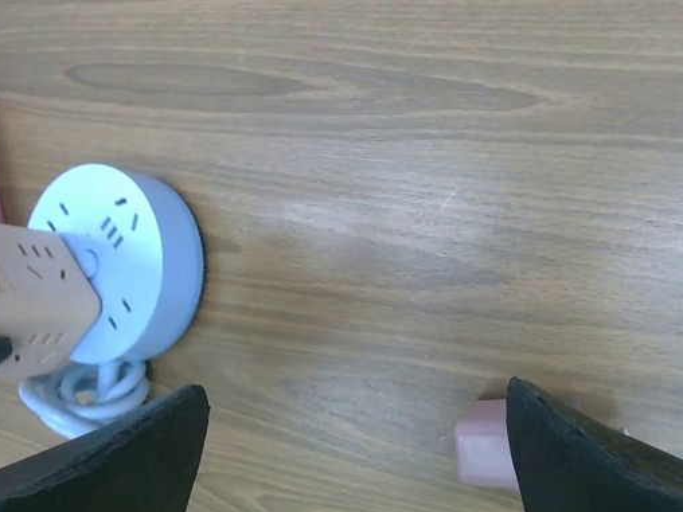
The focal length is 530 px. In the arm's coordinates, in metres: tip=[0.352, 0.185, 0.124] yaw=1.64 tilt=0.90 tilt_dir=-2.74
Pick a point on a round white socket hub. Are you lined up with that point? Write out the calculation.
Round white socket hub: pixel (131, 231)
Spot straight below the gripper: (442, 361)
Offset right in the picture ~ -0.143 m
Offset up in the picture ~ 0.062 m
Picture right, in the arm's axes = (cos(yaw), sin(yaw)) = (cos(1.64), sin(1.64)) = (-0.069, 0.998)
Picture up, in the arm's axes = (-sin(yaw), cos(yaw)) = (-0.998, -0.069)
Move = offset right * picture right + offset up * picture up = -0.143 * (-0.069, 0.998) + 0.062 * (-0.998, -0.069) = (-0.052, -0.147) m
Target = tip + move = (0.352, 0.185) + (-0.052, -0.147) = (0.300, 0.038) m
Length of the move = sqrt((-0.052)**2 + (-0.147)**2) = 0.156 m
Lined up (within 0.02 m)? 0.156 >= 0.02, so no
